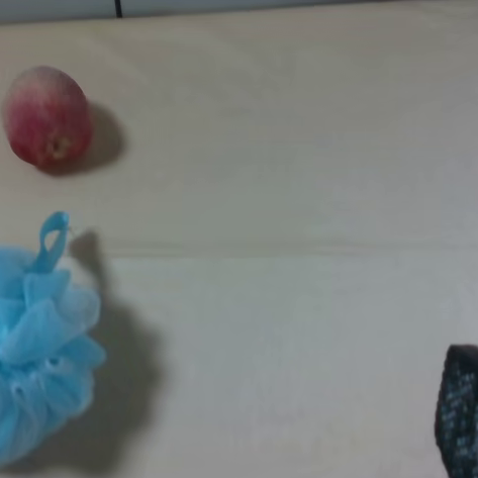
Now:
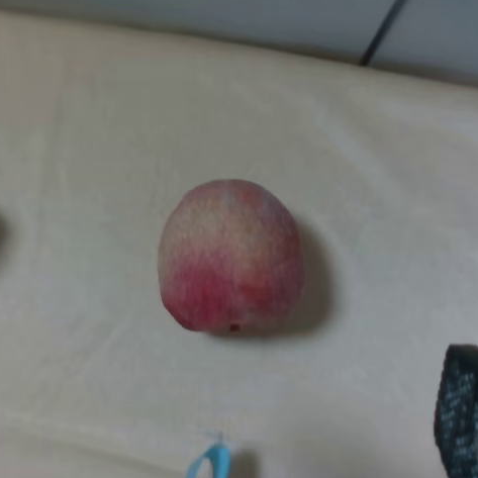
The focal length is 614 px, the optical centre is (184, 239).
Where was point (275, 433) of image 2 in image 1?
[102, 218]
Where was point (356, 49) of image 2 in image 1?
[109, 12]
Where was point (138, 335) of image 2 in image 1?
[7, 186]
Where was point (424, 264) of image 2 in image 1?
[172, 111]
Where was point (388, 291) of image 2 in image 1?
[154, 130]
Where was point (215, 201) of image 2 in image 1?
[25, 75]
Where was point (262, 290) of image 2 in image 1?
[58, 109]
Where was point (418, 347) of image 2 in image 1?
[177, 154]
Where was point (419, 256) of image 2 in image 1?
[168, 108]
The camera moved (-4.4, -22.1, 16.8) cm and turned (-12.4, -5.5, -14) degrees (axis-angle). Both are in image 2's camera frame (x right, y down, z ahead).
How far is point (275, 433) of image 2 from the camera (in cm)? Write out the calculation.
In image 1: (102, 218)
Lens distortion: small
With the camera's turn undone = (102, 218) rotated by (12.4, 5.5, 14) degrees = (183, 71)
Disparity in y = 71 - 433 = -362 px
Pixels from centre = 71 - 239 = -168 px
Depth = (focal length * move down - pixels from centre * move ahead) / disparity = (614 * (-22.1) - (-168) * 16.8) / (-362) = (-13569.4 - (-2822.4)) / (-362) = -10747 / (-362) = 29.7 cm
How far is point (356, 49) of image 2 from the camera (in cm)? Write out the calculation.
In image 1: (109, 12)
Lens distortion: small
With the camera's turn undone = (109, 12) rotated by (12.4, 5.5, 14) degrees = (244, -159)
Disparity in y = -159 - 49 = -208 px
Pixels from centre = -159 - 239 = -398 px
Depth = (focal length * move down - pixels from centre * move ahead) / disparity = (614 * (-22.1) - (-398) * 16.8) / (-208) = (-13569.4 - (-6686.4)) / (-208) = -6883 / (-208) = 33.1 cm
